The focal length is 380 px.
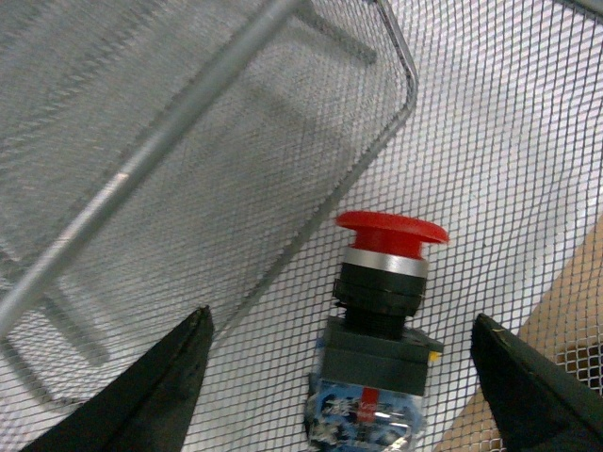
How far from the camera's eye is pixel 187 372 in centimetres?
8.5

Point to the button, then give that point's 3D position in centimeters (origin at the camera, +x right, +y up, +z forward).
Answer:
(382, 311), at (2.5, -2.4, 11.5)

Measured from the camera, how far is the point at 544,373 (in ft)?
0.251

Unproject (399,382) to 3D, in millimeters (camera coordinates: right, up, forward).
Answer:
(29, -44, 110)

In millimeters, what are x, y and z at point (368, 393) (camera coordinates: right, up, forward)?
(20, -48, 112)

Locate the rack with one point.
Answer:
(490, 142)

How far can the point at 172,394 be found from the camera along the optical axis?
7.9 cm

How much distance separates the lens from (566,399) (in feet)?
0.228

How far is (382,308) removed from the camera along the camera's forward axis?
0.115m

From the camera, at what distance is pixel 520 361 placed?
0.262 feet

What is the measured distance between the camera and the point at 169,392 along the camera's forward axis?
0.253ft

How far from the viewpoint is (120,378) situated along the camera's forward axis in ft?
0.242
